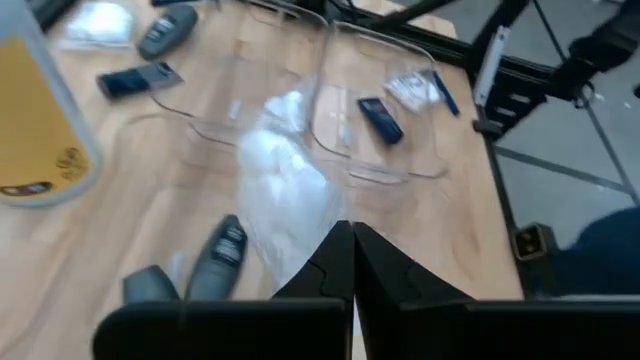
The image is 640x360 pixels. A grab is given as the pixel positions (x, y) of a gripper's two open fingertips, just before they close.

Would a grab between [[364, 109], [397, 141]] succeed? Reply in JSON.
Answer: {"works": false, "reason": "too_narrow"}

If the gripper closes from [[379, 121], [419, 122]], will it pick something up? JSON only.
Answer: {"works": false, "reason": "finger_hits_object"}

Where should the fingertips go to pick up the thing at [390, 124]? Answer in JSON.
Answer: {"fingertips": [[359, 124], [401, 125]]}

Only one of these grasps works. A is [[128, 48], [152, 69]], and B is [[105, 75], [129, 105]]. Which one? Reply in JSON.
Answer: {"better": "B", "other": "finger_hits_object"}

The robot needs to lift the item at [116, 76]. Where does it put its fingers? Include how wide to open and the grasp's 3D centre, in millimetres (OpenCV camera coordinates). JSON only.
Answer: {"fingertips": [[134, 64], [157, 94]], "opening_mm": 65, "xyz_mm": [-252, -148, 458]}

